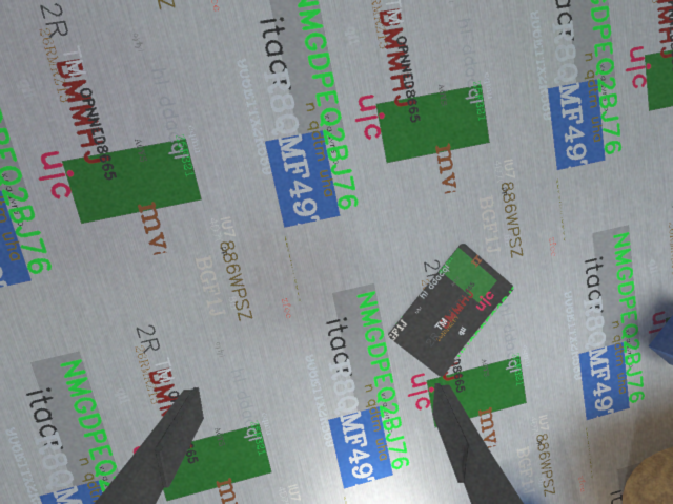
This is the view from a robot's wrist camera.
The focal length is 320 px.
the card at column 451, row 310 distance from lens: 232 millimeters
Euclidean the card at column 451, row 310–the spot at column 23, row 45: 314 millimeters
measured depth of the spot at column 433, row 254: 227 millimeters
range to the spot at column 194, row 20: 195 millimeters
